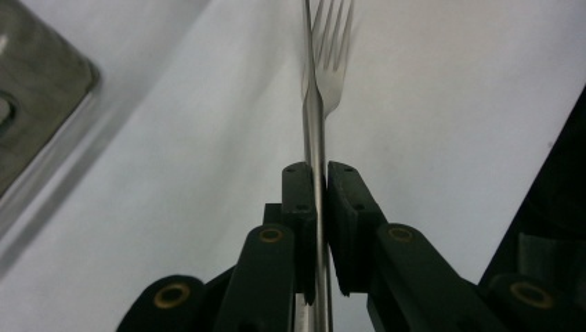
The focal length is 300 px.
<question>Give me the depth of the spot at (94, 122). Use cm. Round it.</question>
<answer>The camera is 16 centimeters from the spot at (94, 122).</answer>
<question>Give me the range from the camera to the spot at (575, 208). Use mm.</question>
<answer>Estimated at 249 millimeters.</answer>
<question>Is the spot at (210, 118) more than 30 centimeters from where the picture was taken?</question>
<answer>No.</answer>
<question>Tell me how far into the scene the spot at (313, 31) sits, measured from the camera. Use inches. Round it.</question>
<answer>Its depth is about 7 inches.</answer>
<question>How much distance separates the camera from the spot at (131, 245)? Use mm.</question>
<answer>I'd say 158 millimeters.</answer>
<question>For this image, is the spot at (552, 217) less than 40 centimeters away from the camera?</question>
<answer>Yes.</answer>
